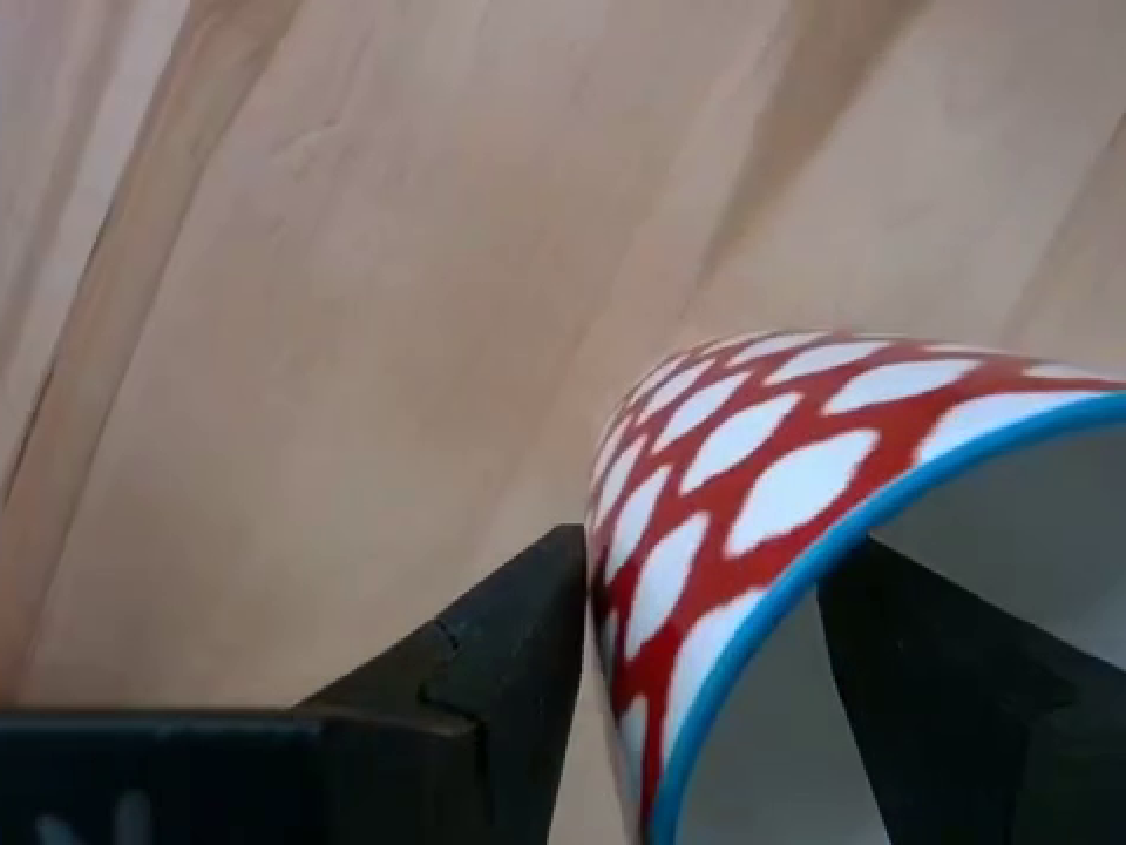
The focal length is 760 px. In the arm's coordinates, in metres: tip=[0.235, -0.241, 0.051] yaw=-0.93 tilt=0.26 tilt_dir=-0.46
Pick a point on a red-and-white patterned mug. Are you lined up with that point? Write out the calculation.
Red-and-white patterned mug: at (925, 470)
Spot straight below the gripper: (628, 455)
Offset right in the image ~ 0.006 m
Offset up in the image ~ 0.026 m
Image right, in the arm's axes = (cos(yaw), sin(yaw)) = (cos(-0.93), sin(-0.93)) = (0.598, -0.802)
Image up, in the arm's axes = (-sin(yaw), cos(yaw)) = (0.802, 0.598)
Move = offset right * image right + offset up * image up = 0.006 * (0.598, -0.802) + 0.026 * (0.802, 0.598) = (0.024, 0.011) m
Goal = tip + move = (0.235, -0.241) + (0.024, 0.011) = (0.259, -0.230) m
Length of the move = sqrt(0.024**2 + 0.011**2) = 0.026 m
Lined up (within 0.02 m)? 0.026 >= 0.02, so no
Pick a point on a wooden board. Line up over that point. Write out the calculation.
Wooden board: at (470, 195)
Spot straight below the gripper: (628, 455)
Offset right in the image ~ -0.031 m
Offset up in the image ~ 0.054 m
Image right, in the arm's axes = (cos(yaw), sin(yaw)) = (cos(-0.93), sin(-0.93)) = (0.598, -0.802)
Image up, in the arm's axes = (-sin(yaw), cos(yaw)) = (0.802, 0.598)
Move = offset right * image right + offset up * image up = -0.031 * (0.598, -0.802) + 0.054 * (0.802, 0.598) = (0.025, 0.057) m
Goal = tip + move = (0.235, -0.241) + (0.025, 0.057) = (0.260, -0.184) m
Length of the move = sqrt(0.025**2 + 0.057**2) = 0.062 m
Lined up before the move (within 0.02 m)? 0.062 >= 0.02, so no
